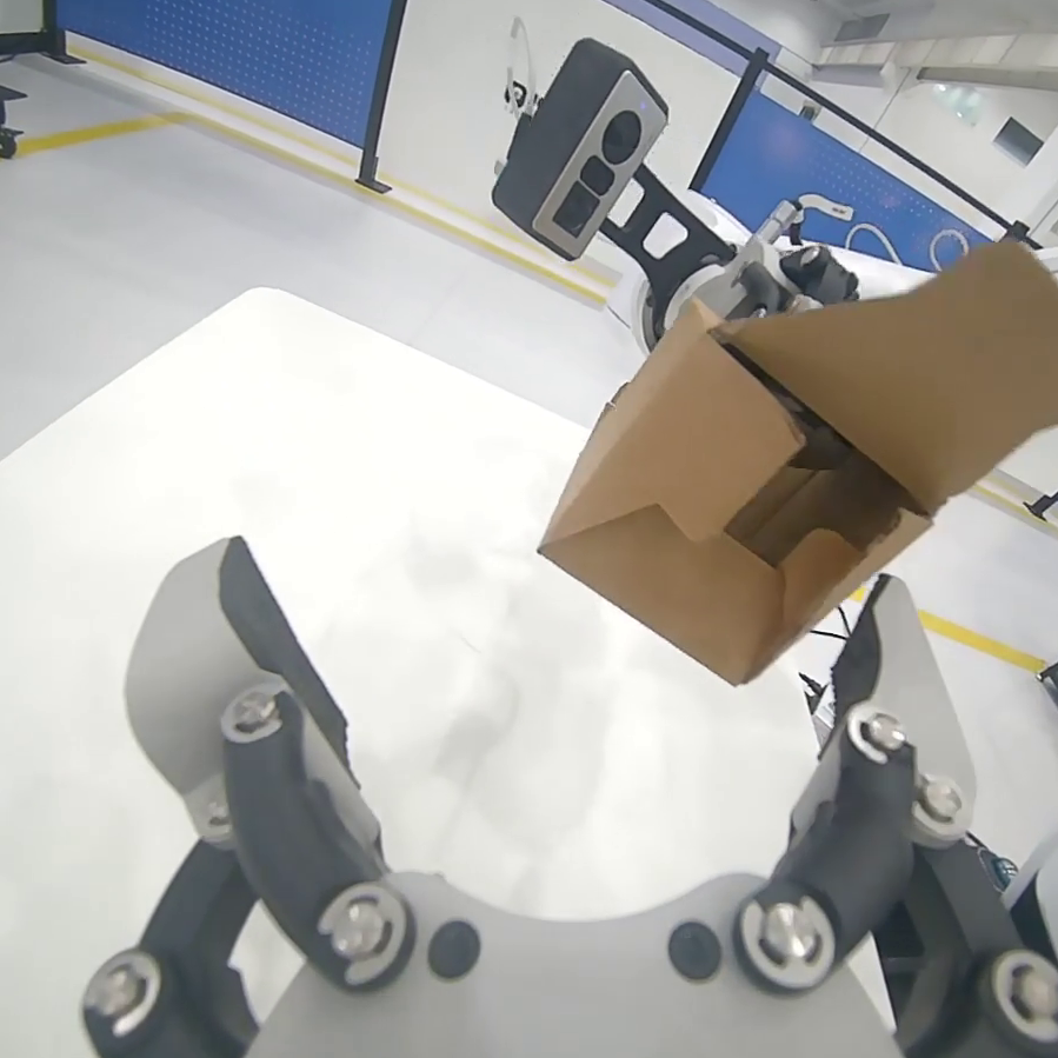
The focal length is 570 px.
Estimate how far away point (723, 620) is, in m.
0.175
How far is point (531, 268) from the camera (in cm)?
278.7
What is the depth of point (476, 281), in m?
2.405
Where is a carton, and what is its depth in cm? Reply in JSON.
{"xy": [687, 559], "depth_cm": 16.6}
